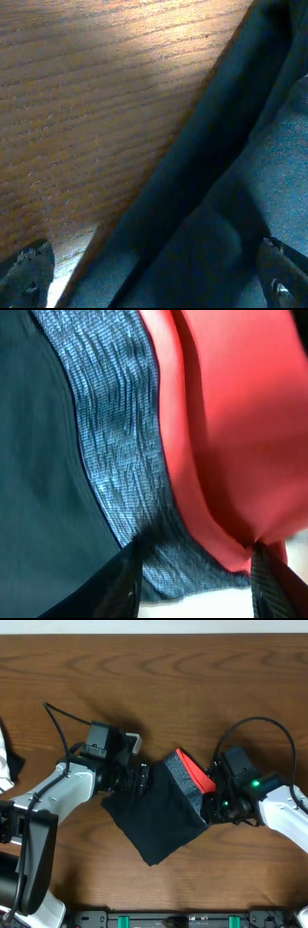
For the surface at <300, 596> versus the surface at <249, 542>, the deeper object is the surface at <249, 542>.
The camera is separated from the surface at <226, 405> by 0.102 m.
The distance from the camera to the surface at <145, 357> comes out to 0.106 m.
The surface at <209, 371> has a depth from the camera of 0.100 m.
